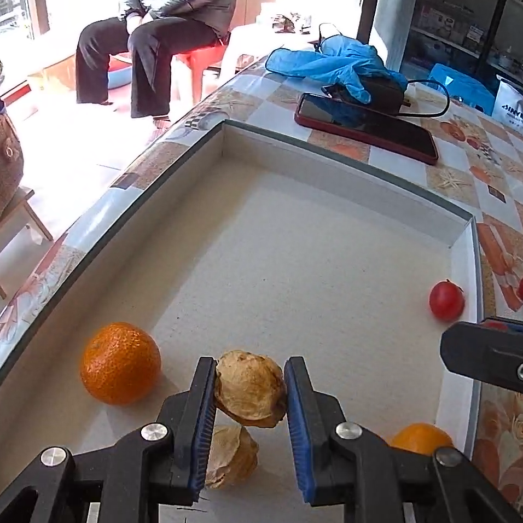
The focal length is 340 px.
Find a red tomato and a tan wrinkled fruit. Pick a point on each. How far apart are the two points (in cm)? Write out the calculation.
Red tomato: pixel (447, 298), depth ≈ 18.1 cm
Tan wrinkled fruit: pixel (250, 388), depth ≈ 10.0 cm
Gap across the image ≈ 12.4 cm
Depth gap = 18.1 − 10.0 = 8.1 cm
Straight-line distance = √(gap across the image² + depth gap²) = √(12.4² + 8.1²) = 14.8 cm
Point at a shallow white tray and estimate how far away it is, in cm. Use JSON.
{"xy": [268, 244], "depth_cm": 21.4}
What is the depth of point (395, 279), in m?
0.207
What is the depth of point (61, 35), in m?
1.071
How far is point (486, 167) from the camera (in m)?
0.324
